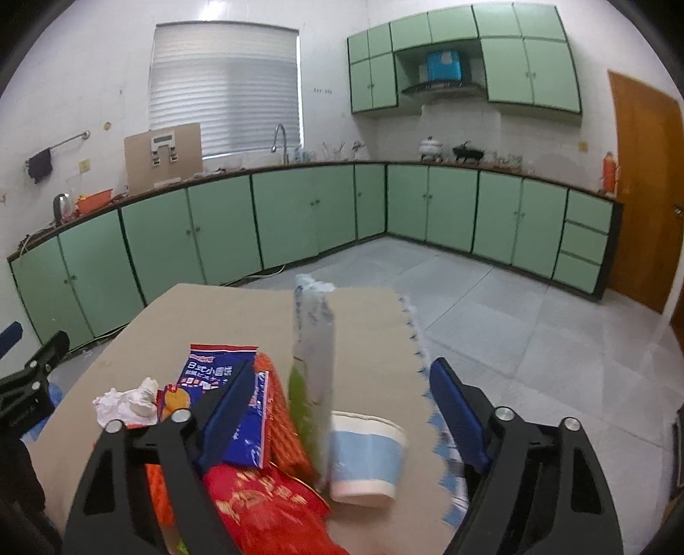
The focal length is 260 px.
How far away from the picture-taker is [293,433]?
0.186 metres

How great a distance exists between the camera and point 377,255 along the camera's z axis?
85.40 inches

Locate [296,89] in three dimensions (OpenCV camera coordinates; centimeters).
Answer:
(-44.7, -195.8, 197.8)

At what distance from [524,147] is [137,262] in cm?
312.5

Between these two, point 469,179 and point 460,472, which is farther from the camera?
point 469,179

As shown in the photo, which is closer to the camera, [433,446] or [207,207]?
[433,446]

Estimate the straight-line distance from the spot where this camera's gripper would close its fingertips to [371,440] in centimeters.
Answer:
11.0

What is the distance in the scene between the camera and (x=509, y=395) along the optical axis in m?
0.802

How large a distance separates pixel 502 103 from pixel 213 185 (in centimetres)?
221.7

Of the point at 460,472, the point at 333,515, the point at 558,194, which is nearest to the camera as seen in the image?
the point at 333,515

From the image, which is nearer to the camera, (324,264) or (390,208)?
(324,264)

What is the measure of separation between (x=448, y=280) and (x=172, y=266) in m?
1.803

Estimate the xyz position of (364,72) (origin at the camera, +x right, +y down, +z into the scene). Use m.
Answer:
(0.238, -2.366, 2.103)

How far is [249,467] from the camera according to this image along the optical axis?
154 millimetres

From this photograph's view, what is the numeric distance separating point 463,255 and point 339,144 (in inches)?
67.69

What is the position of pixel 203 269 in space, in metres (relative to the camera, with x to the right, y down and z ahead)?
(-0.900, -0.138, 1.530)

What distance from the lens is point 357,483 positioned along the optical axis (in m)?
0.152

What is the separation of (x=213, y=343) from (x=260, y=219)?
147.5 cm

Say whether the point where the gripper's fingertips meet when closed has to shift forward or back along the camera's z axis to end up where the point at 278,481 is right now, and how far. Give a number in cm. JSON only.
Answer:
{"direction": "forward", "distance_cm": 1.9}

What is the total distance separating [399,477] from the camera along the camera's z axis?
0.615 ft

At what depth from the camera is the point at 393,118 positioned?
2.581 m

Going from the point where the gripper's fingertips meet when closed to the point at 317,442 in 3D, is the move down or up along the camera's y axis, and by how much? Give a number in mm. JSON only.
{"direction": "down", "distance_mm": 73}

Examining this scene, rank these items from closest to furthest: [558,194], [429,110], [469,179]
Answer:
1. [558,194]
2. [469,179]
3. [429,110]

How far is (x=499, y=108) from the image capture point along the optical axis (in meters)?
1.529

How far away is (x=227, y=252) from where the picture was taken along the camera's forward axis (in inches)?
63.50

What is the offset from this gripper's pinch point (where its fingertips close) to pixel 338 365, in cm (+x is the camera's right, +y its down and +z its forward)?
(-0.6, 6.1, 20.3)

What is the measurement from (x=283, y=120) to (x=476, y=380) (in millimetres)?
2497
